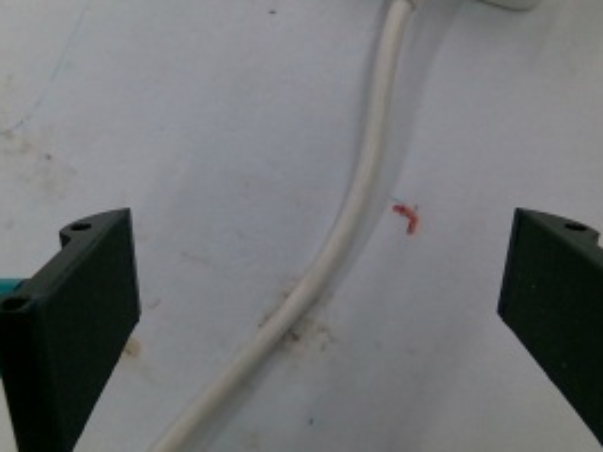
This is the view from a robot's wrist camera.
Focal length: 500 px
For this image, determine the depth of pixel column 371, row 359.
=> around 167 millimetres
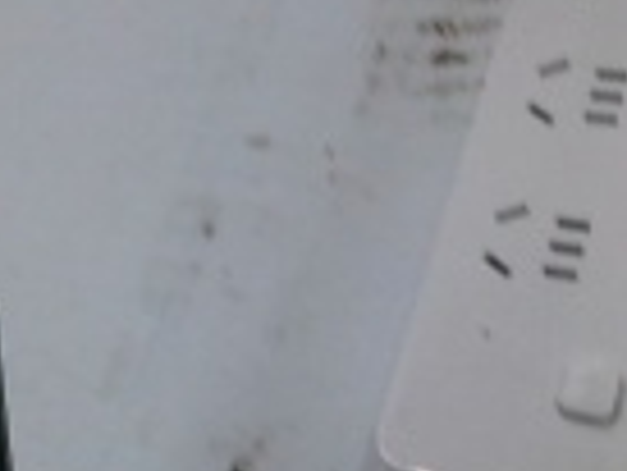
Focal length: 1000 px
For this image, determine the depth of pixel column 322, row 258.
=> around 277 millimetres
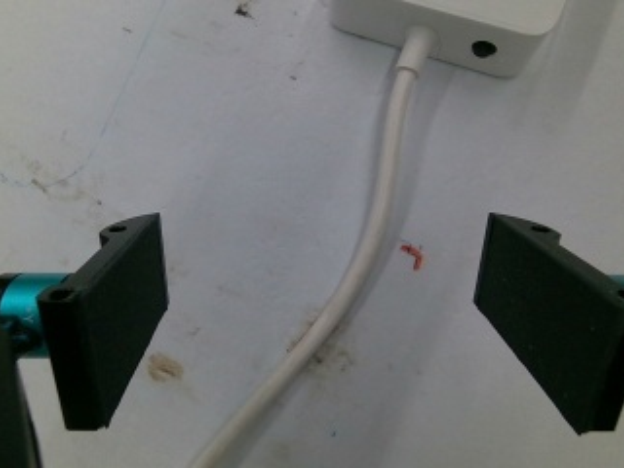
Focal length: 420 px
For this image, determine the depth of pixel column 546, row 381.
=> around 86 millimetres
